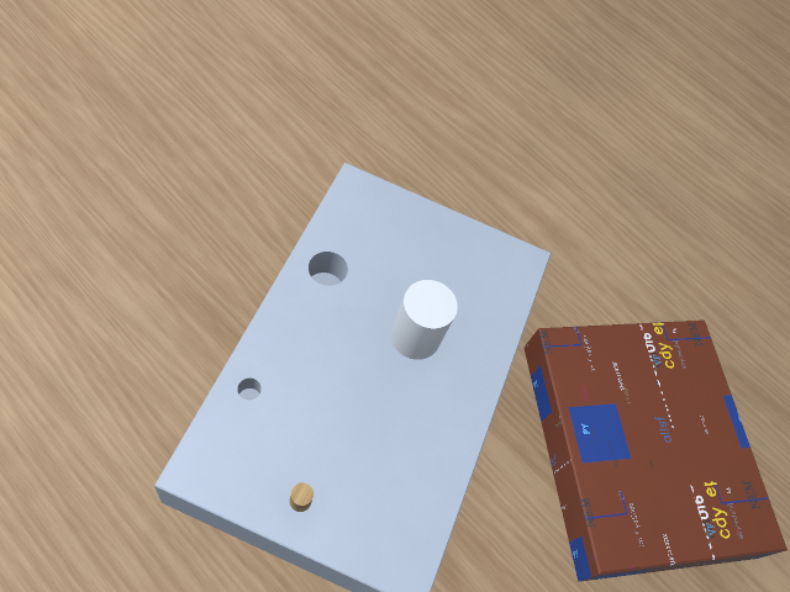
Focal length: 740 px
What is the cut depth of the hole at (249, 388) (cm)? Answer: about 1.2 cm
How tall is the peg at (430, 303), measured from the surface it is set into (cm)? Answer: about 3.1 cm
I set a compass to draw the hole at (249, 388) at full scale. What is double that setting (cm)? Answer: about 1.0 cm
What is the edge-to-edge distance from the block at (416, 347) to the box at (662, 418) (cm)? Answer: about 0.7 cm
